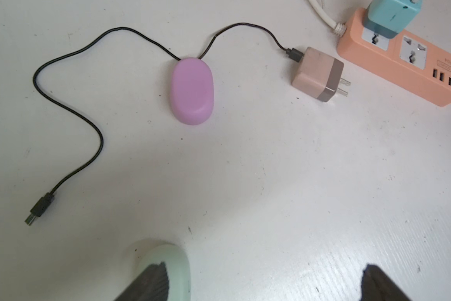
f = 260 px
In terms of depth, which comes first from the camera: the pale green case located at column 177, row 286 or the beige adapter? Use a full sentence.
In the depth comparison of the pale green case located at column 177, row 286 and the beige adapter, the closer one is the pale green case.
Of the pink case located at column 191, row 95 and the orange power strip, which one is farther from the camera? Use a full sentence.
Seen from the camera, of the orange power strip and the pink case located at column 191, row 95 the further one is the orange power strip.
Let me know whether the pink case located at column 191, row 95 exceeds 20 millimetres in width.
Yes.
